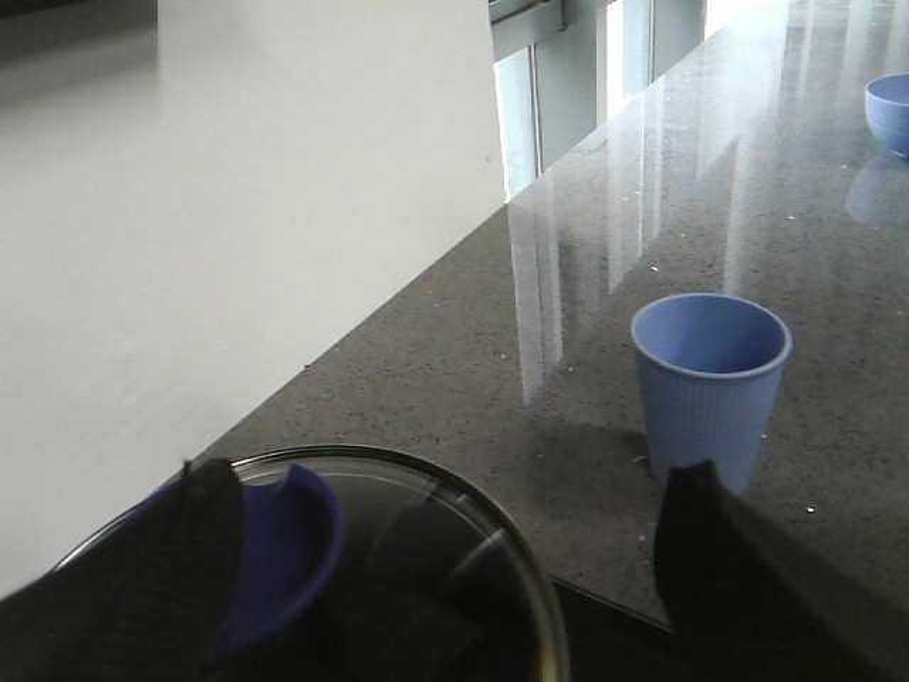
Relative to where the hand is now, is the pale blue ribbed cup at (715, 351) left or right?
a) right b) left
a
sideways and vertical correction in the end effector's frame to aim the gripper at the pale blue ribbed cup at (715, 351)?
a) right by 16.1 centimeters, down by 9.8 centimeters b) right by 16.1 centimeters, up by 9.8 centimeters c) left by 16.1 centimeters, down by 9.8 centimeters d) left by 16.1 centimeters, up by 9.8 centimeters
a
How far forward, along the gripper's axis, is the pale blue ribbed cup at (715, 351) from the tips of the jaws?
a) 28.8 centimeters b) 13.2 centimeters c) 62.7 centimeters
a
